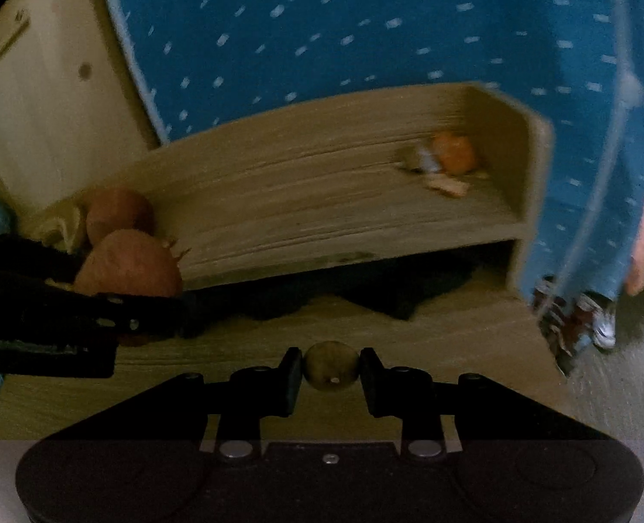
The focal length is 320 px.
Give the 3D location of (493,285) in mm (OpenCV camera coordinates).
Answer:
(137, 18, 231)

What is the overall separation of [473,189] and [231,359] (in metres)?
0.228

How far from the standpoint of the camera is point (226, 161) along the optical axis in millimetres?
269

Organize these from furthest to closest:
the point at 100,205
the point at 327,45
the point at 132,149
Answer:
1. the point at 132,149
2. the point at 100,205
3. the point at 327,45

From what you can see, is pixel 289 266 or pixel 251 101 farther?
pixel 251 101

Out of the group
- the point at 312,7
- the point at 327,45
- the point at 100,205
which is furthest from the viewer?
the point at 100,205

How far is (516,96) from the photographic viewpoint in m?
0.208

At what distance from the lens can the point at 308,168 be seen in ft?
0.892

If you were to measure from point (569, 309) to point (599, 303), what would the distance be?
5.2 cm

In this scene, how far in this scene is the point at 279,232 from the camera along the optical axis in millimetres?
233

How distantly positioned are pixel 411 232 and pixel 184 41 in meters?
0.234

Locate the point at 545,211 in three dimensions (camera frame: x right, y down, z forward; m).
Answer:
(0.227, -0.054, 0.268)

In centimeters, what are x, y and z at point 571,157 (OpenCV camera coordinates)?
(22.2, -9.8, 21.3)

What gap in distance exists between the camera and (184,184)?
28.1 cm

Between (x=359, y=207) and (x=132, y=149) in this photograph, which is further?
(x=132, y=149)

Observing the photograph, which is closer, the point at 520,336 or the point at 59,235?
the point at 520,336

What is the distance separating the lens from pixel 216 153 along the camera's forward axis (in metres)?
0.263

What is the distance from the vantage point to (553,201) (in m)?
0.255

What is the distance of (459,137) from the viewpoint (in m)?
0.231

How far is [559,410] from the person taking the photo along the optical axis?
0.481 feet

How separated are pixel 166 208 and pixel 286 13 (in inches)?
8.39

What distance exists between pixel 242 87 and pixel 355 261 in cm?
17.3

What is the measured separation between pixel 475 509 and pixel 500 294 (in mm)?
222
